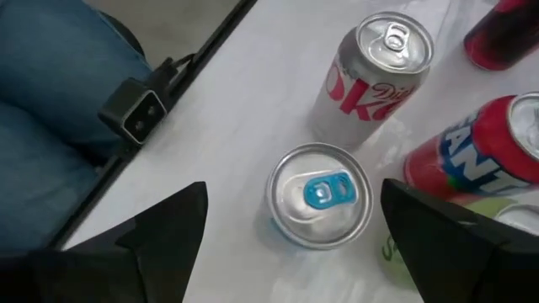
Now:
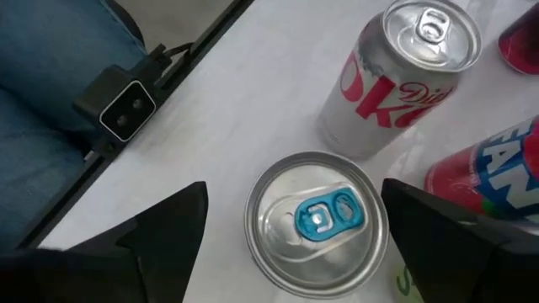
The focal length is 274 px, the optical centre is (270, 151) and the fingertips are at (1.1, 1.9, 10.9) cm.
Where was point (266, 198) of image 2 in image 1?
[282, 176]
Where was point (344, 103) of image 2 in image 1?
[329, 102]
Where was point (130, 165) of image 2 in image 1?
[146, 165]
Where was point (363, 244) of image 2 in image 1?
[354, 213]
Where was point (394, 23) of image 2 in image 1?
[366, 35]
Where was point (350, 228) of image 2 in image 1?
[345, 201]
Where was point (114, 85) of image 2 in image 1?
[132, 95]
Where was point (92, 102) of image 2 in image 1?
[115, 110]
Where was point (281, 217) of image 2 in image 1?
[294, 190]
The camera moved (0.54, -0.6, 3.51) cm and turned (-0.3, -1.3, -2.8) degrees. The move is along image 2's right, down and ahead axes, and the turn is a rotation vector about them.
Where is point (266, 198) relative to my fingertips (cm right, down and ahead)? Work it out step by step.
Match in image 1: (282, 176)
Lens distortion: small
Corrected for the turn = (282, 176) rotated by (0.3, 1.3, 2.8) degrees = (287, 175)
Parallax in y = 175 − 198 = -23 px
Pixels from centre = 175 − 151 = 24 px
Depth = (focal length × move down − pixels from centre × move ahead) / parallax = (274 × (-0.6) − 24 × 3.51) / (-23) = (-164.4 − 84.24) / (-23) = -248.64 / (-23) = 10.8 cm
Right of the camera = (x − centre x) × depth / focal length = (266 − 270) × 10.8 / 274 = -0.2 cm
Down from the camera = (y − centre y) × depth / focal length = (198 − 151) × 10.8 / 274 = 1.9 cm
From the fingertips = (right, down, depth) − fingertips = (-0.2, 1.9, 10.8) − (1.1, 1.9, 10.9) = (-1.3, 0.0, -0.1) cm
Would closing now pinch that exact spot? yes
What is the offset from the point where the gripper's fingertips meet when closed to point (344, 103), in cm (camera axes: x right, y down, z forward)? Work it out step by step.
Match in image 1: (329, 102)
Lens distortion: small
Corrected for the turn = (329, 102) rotated by (0.3, 1.3, 2.8) degrees = (338, 103)
Parallax in x = 338 − 344 = -6 px, too small to triangulate
Estimated depth ≈ 19.2 cm
Right of the camera = (x − centre x) × depth / focal length = (344 − 270) × 19.2 / 274 = 5.2 cm
Down from the camera = (y − centre y) × depth / focal length = (103 − 151) × 19.2 / 274 = -3.4 cm
From the fingertips = (right, down, depth) − fingertips = (5.2, -3.4, 19.2) − (1.1, 1.9, 10.9) = (4.1, -5.3, 8.3) cm
Would closing now pinch that exact spot? no
